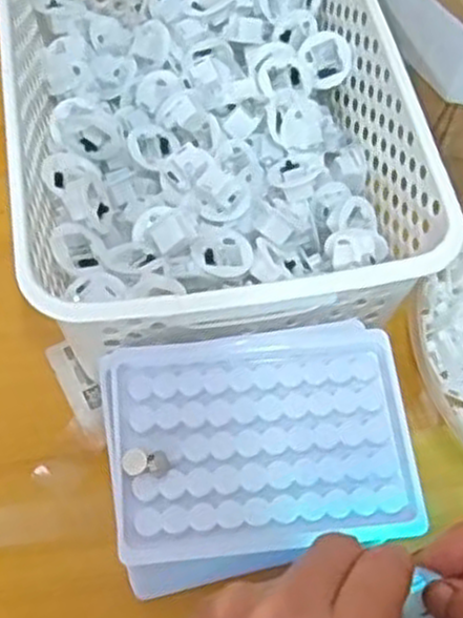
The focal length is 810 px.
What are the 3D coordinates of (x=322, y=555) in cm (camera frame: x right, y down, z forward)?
(2.9, 7.8, 25.6)

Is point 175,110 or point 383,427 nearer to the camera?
point 383,427

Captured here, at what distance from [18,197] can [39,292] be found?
0.06 meters

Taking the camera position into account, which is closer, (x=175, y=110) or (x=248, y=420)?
(x=248, y=420)

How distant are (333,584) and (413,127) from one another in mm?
260

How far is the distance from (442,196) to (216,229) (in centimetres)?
12.0

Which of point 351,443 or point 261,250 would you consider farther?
point 261,250

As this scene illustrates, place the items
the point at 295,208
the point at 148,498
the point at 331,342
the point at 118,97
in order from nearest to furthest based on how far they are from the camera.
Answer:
1. the point at 148,498
2. the point at 331,342
3. the point at 295,208
4. the point at 118,97

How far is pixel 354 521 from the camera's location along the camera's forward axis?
1.132ft

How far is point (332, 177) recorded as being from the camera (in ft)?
1.59

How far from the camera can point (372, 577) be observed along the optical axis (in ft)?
0.80

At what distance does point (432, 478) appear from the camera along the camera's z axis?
1.457 feet

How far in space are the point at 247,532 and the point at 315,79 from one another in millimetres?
284

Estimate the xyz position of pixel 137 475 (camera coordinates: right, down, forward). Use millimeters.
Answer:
(-41, 72, 350)

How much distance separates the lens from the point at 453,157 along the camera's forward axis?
48.0 centimetres

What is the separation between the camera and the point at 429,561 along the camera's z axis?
281mm

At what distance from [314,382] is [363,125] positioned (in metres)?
0.18

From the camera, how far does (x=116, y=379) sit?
37.1cm

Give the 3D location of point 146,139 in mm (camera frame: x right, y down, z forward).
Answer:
(-51, -101, 485)

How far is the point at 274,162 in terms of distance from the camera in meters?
0.48

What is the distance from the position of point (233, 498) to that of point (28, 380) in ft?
0.55

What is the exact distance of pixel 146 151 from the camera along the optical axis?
484 millimetres

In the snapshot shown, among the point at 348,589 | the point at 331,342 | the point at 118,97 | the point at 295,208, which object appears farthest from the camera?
the point at 118,97
